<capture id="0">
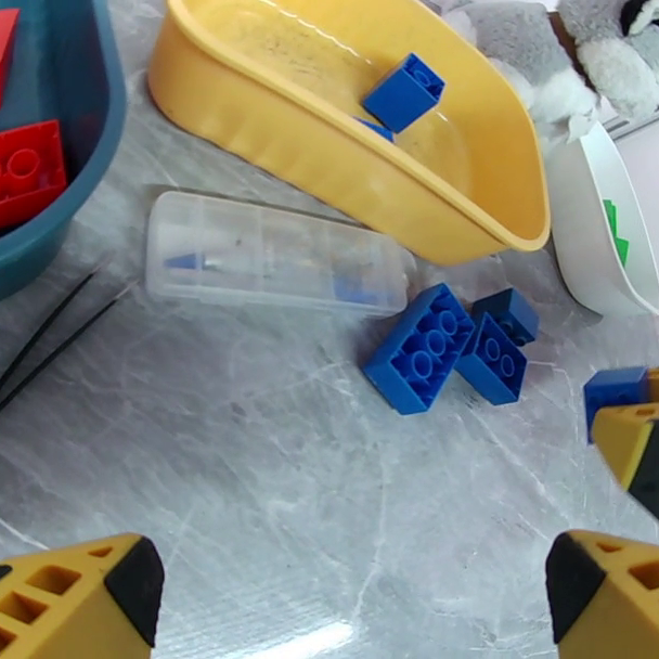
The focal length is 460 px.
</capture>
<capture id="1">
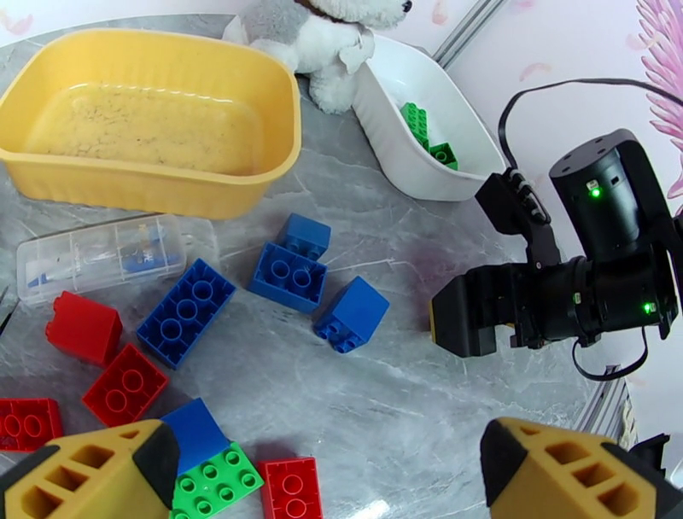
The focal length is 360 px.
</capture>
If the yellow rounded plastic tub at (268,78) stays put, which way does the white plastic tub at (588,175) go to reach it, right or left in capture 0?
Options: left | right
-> left
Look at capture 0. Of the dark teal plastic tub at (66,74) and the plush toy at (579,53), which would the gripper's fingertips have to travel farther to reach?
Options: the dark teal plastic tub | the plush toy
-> the plush toy
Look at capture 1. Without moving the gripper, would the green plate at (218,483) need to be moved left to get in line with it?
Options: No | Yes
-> No
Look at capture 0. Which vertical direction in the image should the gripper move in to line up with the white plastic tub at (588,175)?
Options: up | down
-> up
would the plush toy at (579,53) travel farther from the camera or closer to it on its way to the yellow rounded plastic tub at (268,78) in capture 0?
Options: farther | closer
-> closer
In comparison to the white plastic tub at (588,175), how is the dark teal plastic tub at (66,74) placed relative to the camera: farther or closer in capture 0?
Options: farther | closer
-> closer
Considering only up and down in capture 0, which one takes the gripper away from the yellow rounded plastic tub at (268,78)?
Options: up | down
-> down
